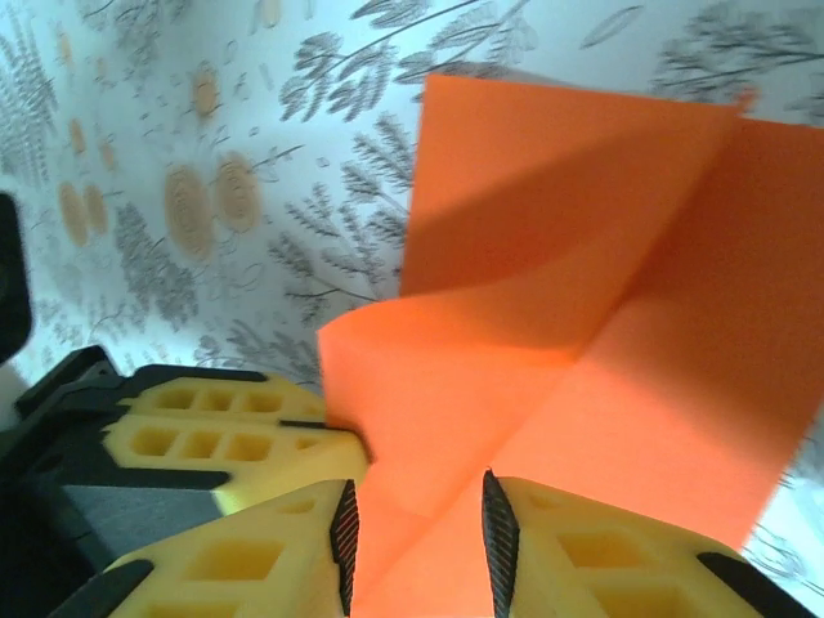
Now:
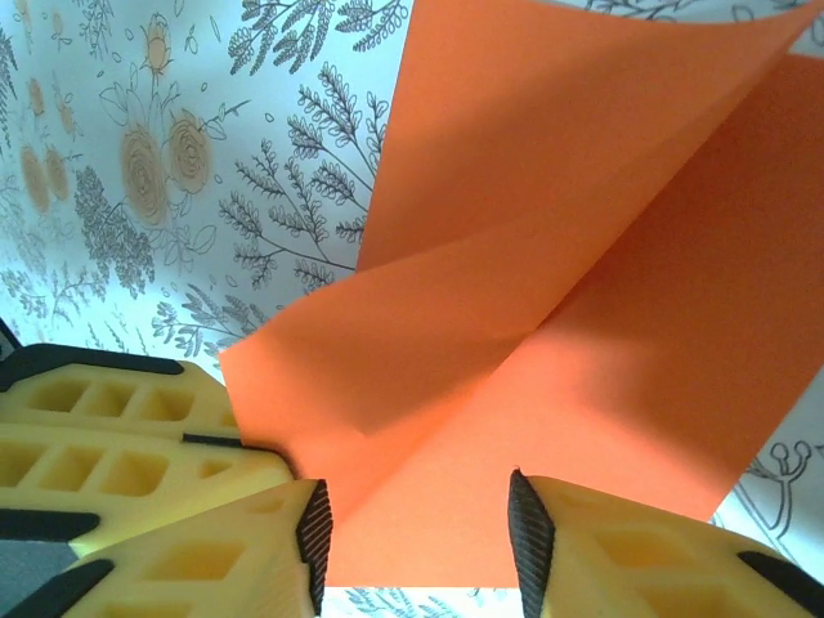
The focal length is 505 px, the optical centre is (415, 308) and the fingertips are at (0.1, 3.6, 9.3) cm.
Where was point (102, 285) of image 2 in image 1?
[141, 317]
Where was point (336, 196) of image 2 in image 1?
[395, 240]
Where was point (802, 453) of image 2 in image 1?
out of view
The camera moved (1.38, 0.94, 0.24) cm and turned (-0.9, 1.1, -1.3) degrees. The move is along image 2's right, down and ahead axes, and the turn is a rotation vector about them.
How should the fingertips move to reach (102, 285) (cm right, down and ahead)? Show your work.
Same point in image 1: (141, 317)
Lens distortion: small, but the shift is too small to rely on once the turn is undone
Depth by eye ≈ 27.2 cm
Right of the camera ≈ -17.1 cm
Down from the camera ≈ -1.3 cm
Offset = (right, down, depth) - fingertips = (-17.1, -1.3, 27.2) - (0.1, 3.6, 9.3) = (-17.2, -4.9, 17.9) cm
Between the fingers? no
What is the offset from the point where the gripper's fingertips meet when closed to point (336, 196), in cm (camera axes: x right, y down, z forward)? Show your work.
Same point in image 1: (395, 240)
Lens distortion: small
Corrected for the turn = (395, 240) rotated by (0.9, -1.1, 1.3) degrees = (387, 231)
Disparity in x = 387 - 336 = 51 px
Pixels from centre = 387 - 415 = -28 px
Depth = (focal length · move right - pixels from centre · move ahead) / disparity = (505 · 1.38 - (-28) · 0.24) / 51 = (696.9 - (-6.72)) / 51 = 703.62 / 51 = 13.8 cm
Right of the camera = (x - centre x) · depth / focal length = (336 - 415) · 13.8 / 505 = -2.2 cm
Down from the camera = (y - centre y) · depth / focal length = (196 - 308) · 13.8 / 505 = -3.1 cm
Offset = (right, down, depth) - fingertips = (-2.2, -3.1, 13.8) - (0.1, 3.6, 9.3) = (-2.3, -6.7, 4.5) cm
Between the fingers? no
